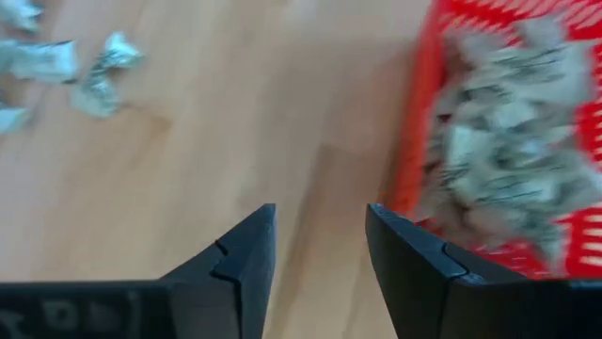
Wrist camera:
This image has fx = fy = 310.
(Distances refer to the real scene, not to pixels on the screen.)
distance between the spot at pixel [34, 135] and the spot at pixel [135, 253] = 91 millimetres
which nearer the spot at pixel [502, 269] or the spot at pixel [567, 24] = The spot at pixel [502, 269]
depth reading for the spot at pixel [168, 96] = 182 millimetres
